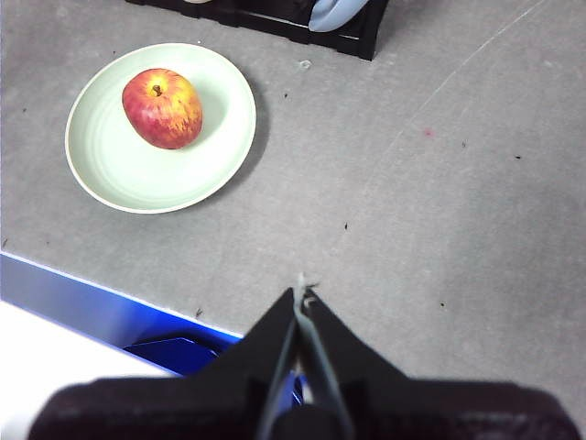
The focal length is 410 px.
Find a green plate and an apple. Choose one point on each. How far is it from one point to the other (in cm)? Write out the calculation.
Green plate: pixel (133, 176), depth ≈ 42.8 cm
Apple: pixel (161, 105), depth ≈ 38.1 cm
Offset across the image ≈ 7.5 cm
Depth offset = 42.8 - 38.1 = 4.7 cm
Distance = √(offset across the image² + depth offset²) = √(7.5² + 4.7²) = 8.9 cm
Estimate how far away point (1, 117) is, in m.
0.469
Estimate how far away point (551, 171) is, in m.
0.407
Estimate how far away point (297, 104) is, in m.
0.452
